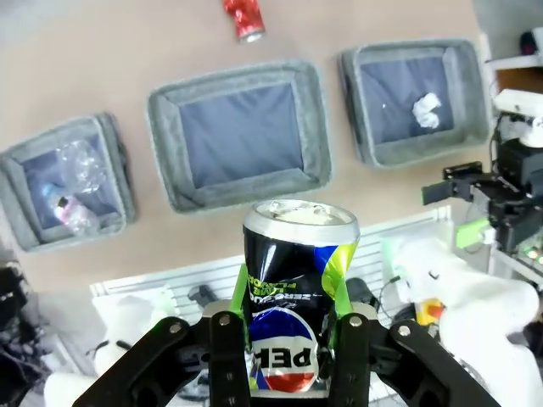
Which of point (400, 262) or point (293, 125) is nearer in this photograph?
point (293, 125)

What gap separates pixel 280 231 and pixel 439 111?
0.61m

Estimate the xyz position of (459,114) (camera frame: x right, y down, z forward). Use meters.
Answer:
(0.404, -0.205, 0.570)

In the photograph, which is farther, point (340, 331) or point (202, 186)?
point (202, 186)

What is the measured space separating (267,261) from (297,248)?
0.043 ft

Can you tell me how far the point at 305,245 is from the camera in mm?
114

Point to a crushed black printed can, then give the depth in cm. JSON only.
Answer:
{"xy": [293, 289], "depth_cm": 12.0}

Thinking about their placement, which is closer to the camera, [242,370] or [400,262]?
[242,370]

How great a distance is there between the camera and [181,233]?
590 mm

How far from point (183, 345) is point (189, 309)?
753 mm

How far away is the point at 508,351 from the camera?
0.40 m

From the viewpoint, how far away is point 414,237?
0.79 metres

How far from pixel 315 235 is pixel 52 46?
2.204ft

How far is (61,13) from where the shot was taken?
16.95 inches

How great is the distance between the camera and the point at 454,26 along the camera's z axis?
0.52 meters

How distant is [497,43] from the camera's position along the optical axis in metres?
1.40

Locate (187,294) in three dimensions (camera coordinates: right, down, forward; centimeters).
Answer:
(-22.7, 22.7, 76.3)

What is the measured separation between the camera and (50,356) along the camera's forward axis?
1616 millimetres
